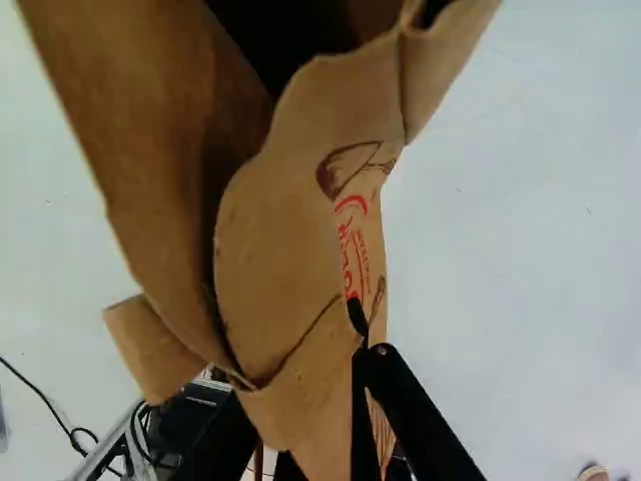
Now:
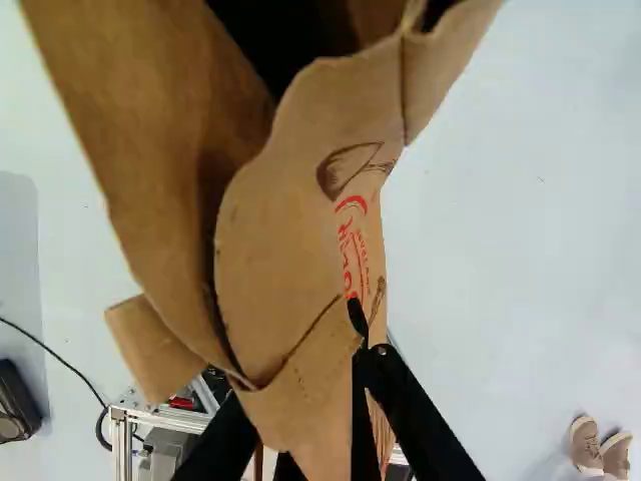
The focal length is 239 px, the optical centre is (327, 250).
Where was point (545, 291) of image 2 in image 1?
[575, 334]
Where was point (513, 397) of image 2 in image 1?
[524, 445]
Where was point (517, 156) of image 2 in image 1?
[565, 180]
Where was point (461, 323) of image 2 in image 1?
[478, 364]
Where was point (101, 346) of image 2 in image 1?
[60, 361]
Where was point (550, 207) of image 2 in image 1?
[593, 242]
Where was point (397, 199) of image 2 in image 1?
[420, 219]
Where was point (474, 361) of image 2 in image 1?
[488, 406]
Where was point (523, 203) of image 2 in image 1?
[565, 235]
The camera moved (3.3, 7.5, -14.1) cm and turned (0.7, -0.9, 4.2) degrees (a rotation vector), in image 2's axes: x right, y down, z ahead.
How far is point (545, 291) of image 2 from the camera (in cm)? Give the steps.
In image 1: (575, 334)
Lens distortion: too large to triangulate
Depth ≈ 93.3 cm
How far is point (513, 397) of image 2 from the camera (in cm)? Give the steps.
In image 1: (524, 445)
Lens distortion: too large to triangulate
Depth ≈ 104.1 cm
